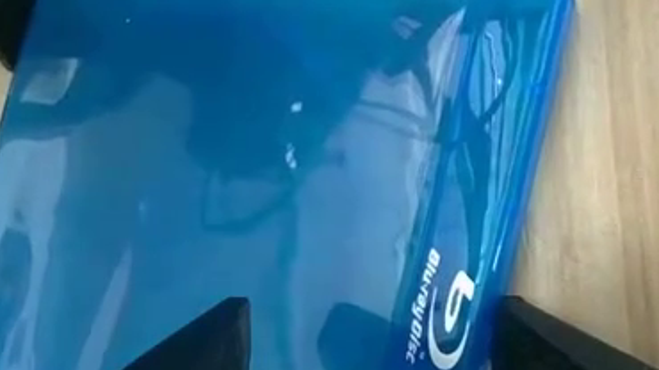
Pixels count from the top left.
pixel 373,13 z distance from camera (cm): 13.0
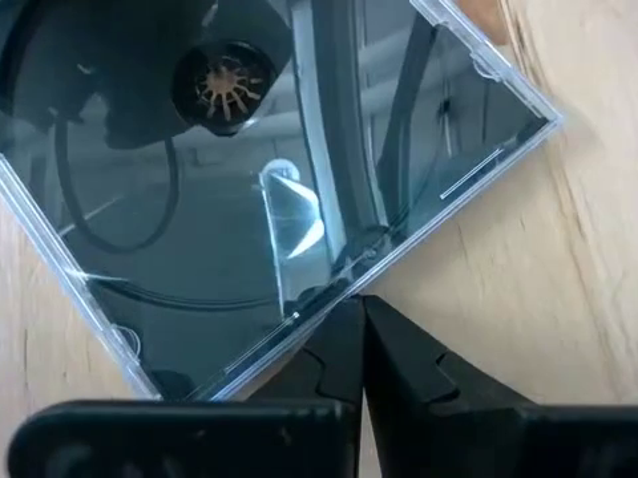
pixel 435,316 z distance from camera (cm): 9.4
